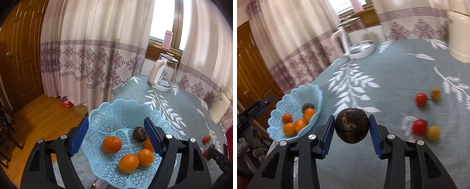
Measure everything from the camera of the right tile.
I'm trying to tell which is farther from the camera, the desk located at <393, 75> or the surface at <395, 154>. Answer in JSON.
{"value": "desk located at <393, 75>"}
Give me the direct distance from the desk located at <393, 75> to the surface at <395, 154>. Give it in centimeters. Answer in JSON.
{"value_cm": 25.5}
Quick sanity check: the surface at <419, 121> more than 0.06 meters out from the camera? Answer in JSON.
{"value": true}
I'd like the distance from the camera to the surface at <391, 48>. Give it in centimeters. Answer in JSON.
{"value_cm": 40.1}
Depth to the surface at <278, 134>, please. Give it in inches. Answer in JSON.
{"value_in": 8.6}
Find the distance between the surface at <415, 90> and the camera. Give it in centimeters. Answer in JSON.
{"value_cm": 21.0}
